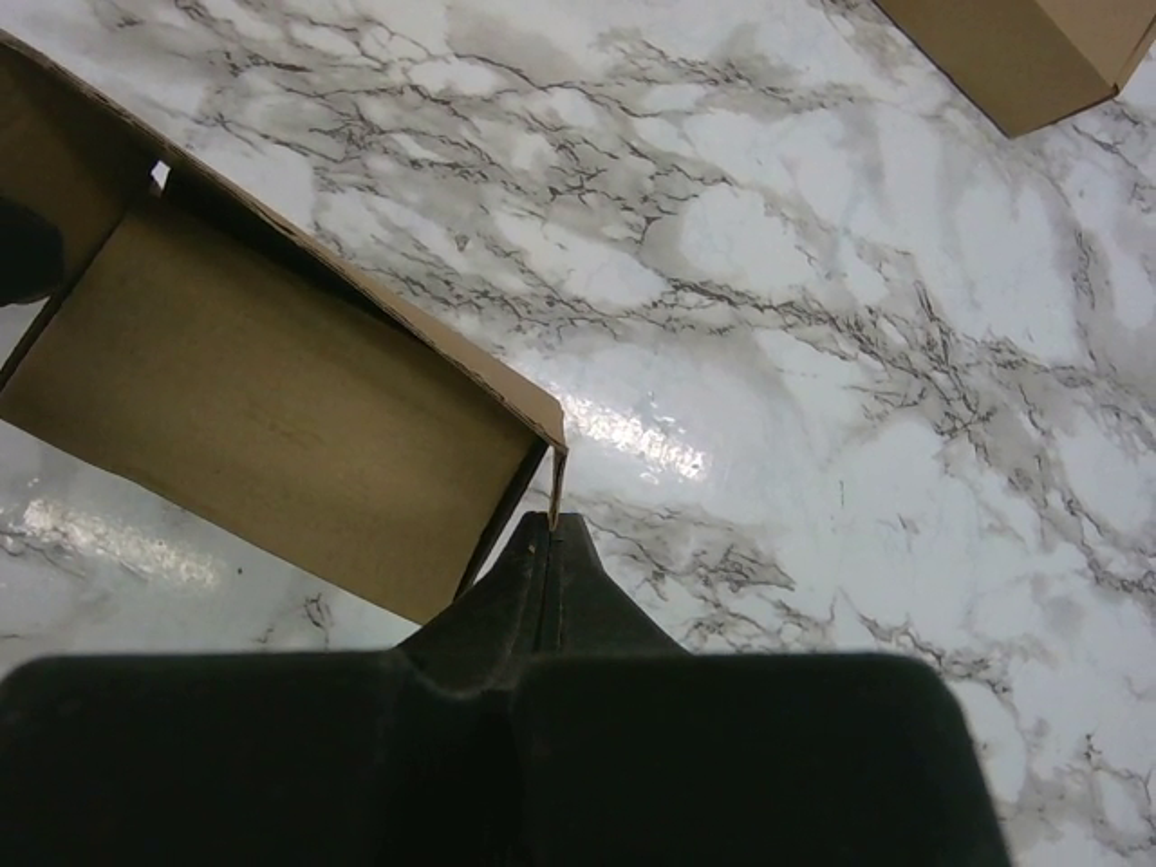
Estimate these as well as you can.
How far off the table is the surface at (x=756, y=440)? 0.000m
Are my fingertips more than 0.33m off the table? Nope
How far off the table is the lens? 0.281m
